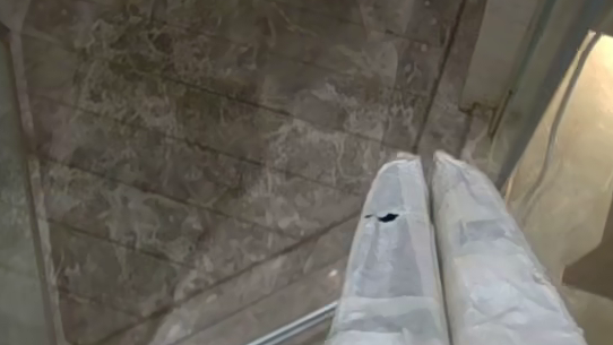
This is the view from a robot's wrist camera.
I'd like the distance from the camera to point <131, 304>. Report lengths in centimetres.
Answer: 88.8
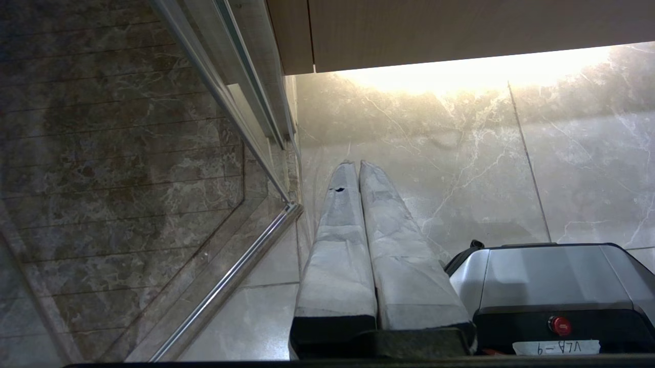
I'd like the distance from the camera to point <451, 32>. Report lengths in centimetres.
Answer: 56.8
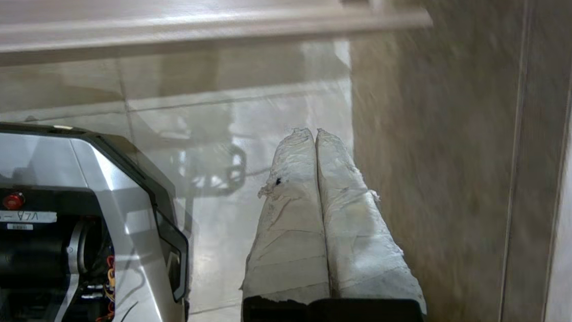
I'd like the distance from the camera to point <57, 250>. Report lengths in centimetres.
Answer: 66.5
